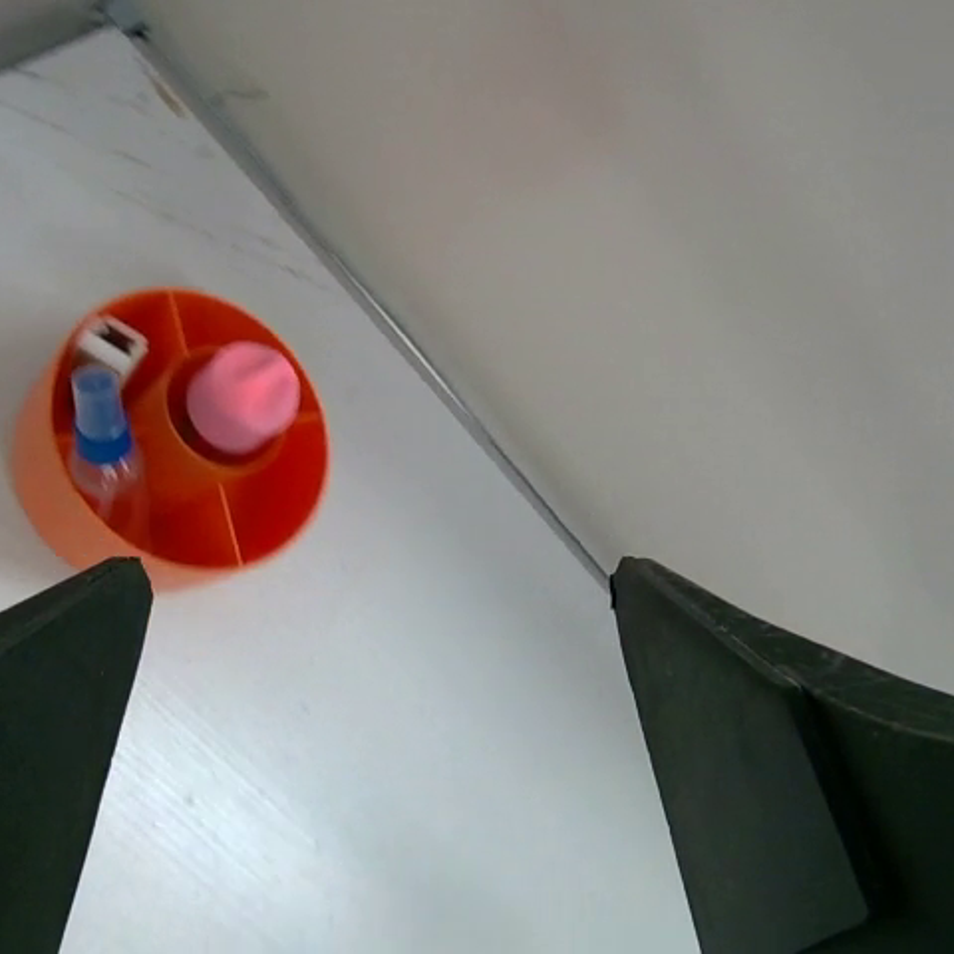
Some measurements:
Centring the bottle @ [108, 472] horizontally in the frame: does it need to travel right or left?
right
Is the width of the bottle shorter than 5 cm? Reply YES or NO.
YES
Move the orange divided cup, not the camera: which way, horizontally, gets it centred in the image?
right
